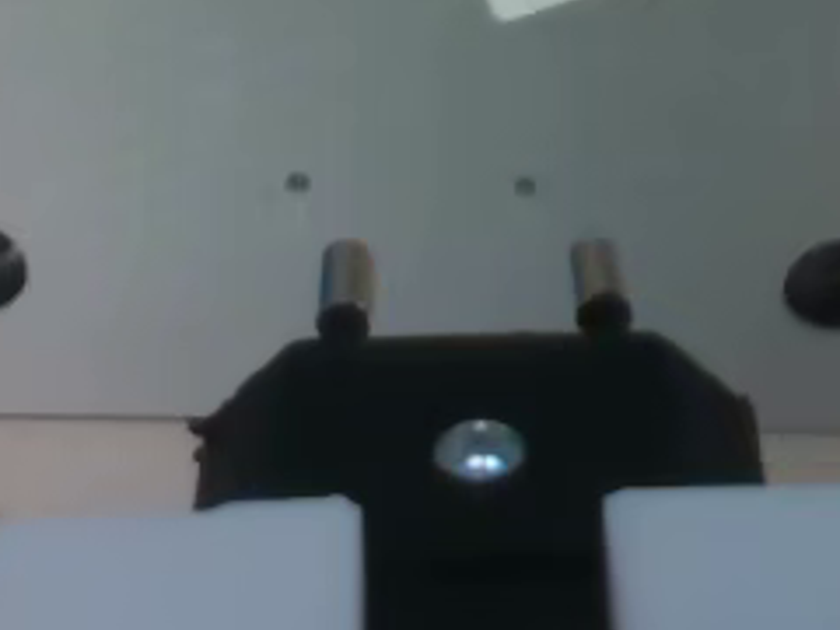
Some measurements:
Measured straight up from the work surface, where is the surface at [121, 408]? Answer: 0.0 centimetres.
